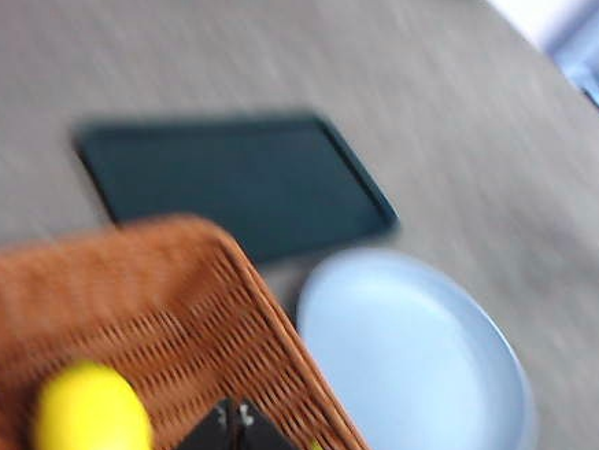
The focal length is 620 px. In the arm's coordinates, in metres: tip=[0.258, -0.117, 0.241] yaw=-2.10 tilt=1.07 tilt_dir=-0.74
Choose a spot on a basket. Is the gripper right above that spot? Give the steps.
Basket: at (129, 323)
Spot straight below the gripper: below the image
Error right in the image ~ 0.009 m
Error up in the image ~ 0.174 m
Image right, in the arm's axes = (cos(yaw), sin(yaw)) = (cos(-2.10), sin(-2.10)) = (-0.505, -0.863)
Image up, in the arm's axes = (-sin(yaw), cos(yaw)) = (0.863, -0.505)
Move = error right * image right + error up * image up = 0.009 * (-0.505, -0.863) + 0.174 * (0.863, -0.505) = (0.146, -0.096) m
New position = tip + move = (0.258, -0.117) + (0.146, -0.096) = (0.404, -0.213) m
Distance to move = sqrt(0.146**2 + (-0.096)**2) = 0.175 m
Lined up (within 0.02 m)? 0.175 >= 0.02, so no
